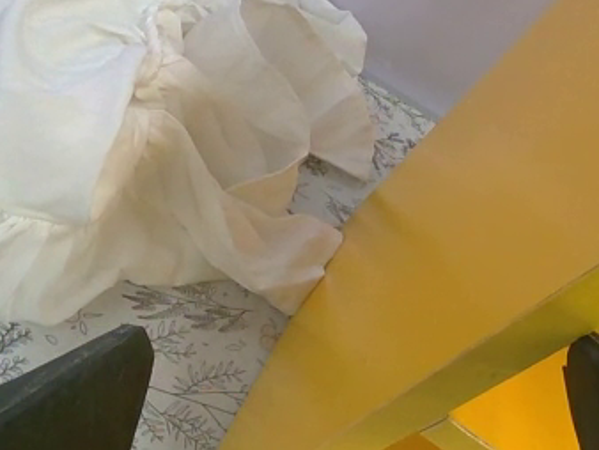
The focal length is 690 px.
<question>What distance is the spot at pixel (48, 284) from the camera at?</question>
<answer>319 mm</answer>
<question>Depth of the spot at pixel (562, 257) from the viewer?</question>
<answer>137 mm</answer>
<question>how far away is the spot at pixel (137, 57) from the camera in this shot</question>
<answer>319 mm</answer>
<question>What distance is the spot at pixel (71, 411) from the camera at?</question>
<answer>117 mm</answer>
